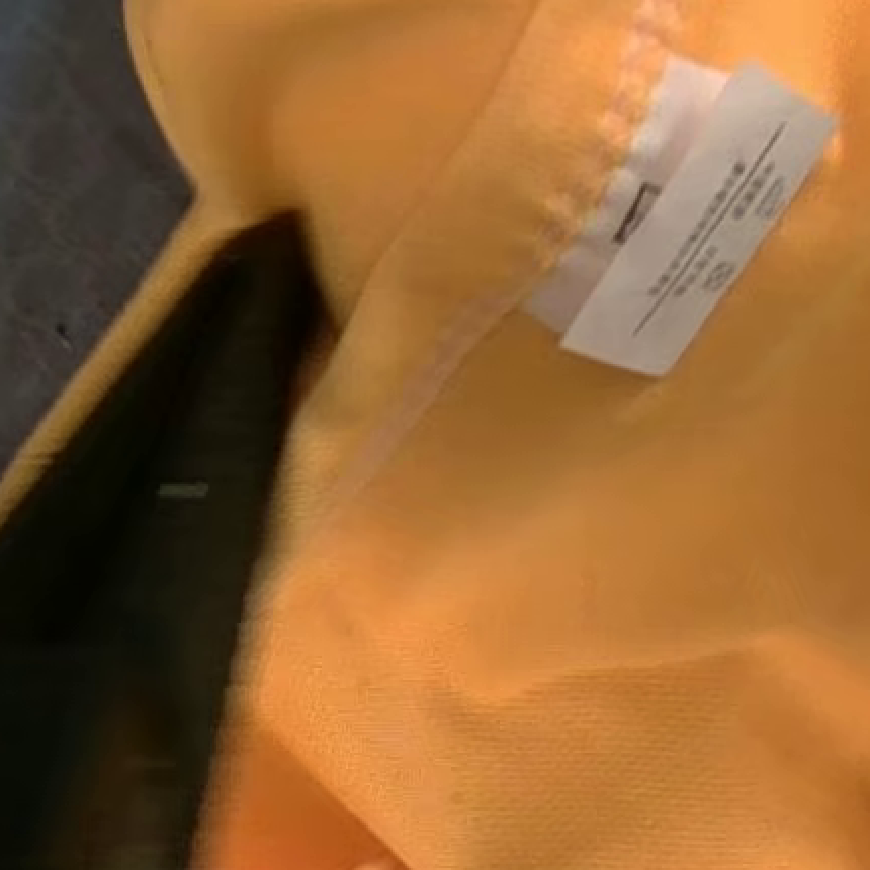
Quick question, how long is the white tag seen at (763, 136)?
Around 26 mm long.
